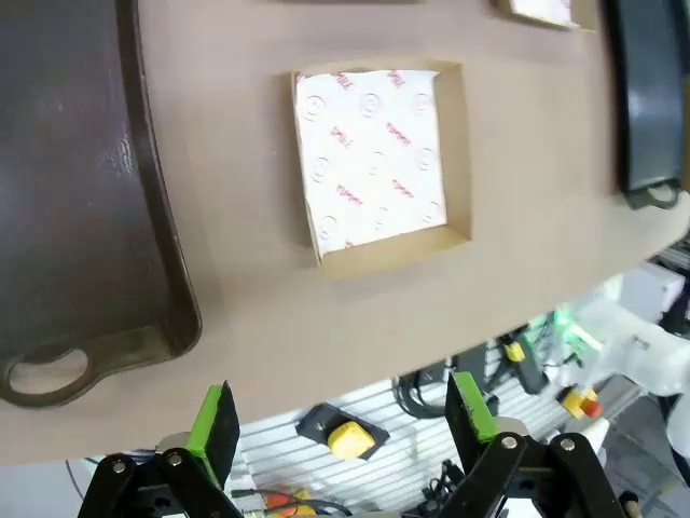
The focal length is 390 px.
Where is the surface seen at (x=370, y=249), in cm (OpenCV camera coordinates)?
(1.9, -1.1, 30.0)

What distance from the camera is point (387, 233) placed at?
12.24 inches

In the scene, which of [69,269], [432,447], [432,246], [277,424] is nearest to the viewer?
[69,269]

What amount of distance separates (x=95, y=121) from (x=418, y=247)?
0.254 m

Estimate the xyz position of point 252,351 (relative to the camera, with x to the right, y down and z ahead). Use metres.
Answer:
(-0.074, 0.070, 0.304)

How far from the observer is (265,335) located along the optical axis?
0.994 feet

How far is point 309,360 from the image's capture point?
0.325m

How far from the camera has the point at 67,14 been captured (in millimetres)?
171

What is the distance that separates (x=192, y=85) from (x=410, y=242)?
0.200 meters

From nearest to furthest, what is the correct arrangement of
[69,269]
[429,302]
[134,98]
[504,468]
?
[504,468] < [134,98] < [69,269] < [429,302]

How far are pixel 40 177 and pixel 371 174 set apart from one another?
0.243m

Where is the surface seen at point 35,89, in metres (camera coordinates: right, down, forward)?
(-0.206, -0.116, 0.180)

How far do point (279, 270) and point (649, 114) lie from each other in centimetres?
52.0

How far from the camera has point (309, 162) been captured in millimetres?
269

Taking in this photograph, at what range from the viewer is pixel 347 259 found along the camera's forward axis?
0.291 metres

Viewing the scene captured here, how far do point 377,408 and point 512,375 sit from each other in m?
0.285

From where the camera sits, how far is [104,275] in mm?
240

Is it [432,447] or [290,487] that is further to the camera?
[432,447]

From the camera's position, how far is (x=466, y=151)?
281 mm

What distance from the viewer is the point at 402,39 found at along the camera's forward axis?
26.2 centimetres

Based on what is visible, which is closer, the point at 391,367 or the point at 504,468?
the point at 504,468

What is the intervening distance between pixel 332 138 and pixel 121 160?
0.485 ft

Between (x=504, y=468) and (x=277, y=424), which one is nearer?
(x=504, y=468)
